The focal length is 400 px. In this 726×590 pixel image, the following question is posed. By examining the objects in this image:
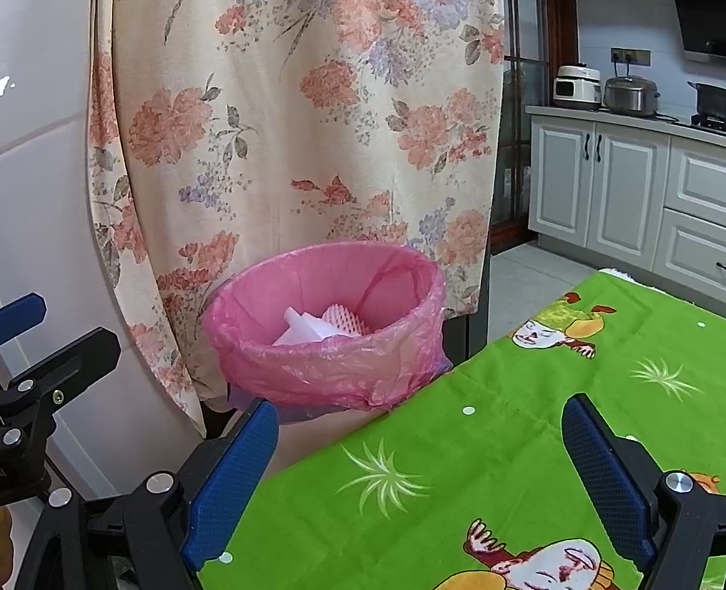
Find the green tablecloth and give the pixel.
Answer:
(612,419)

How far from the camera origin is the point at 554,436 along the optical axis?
0.892 ft

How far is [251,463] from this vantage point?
0.10m

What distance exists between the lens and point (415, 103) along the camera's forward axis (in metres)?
0.58

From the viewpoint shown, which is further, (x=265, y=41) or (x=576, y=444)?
(x=265, y=41)

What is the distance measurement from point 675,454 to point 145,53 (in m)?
0.67

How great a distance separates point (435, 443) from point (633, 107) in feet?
6.29

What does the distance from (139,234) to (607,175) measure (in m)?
1.80

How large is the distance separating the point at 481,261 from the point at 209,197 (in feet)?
1.77

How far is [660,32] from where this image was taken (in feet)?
4.22

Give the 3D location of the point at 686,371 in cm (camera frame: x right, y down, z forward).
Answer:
(32.1, 7.8, 29.2)

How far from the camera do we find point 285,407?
0.32 metres

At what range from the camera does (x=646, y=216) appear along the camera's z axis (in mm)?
1375

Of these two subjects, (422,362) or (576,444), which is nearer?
(576,444)

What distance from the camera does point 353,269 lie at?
1.652ft

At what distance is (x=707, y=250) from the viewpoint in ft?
3.78

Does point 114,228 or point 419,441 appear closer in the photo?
point 419,441

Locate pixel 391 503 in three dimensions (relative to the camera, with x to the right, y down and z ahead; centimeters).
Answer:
(1.6, 14.8, 25.3)
